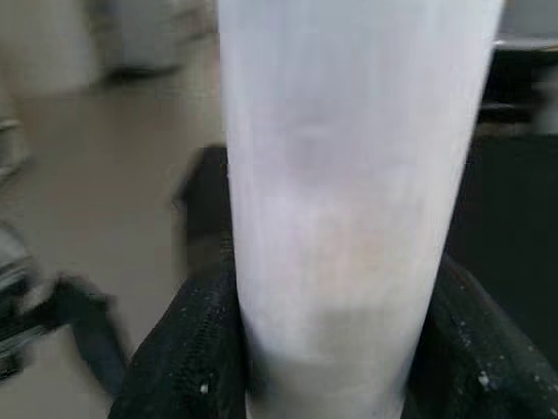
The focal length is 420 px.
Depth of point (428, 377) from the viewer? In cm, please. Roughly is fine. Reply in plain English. 7 cm.
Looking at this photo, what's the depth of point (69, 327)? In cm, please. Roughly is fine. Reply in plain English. Maybe 19 cm.
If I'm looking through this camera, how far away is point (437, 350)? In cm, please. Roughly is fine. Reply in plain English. Approximately 7 cm.
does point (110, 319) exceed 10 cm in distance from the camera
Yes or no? yes
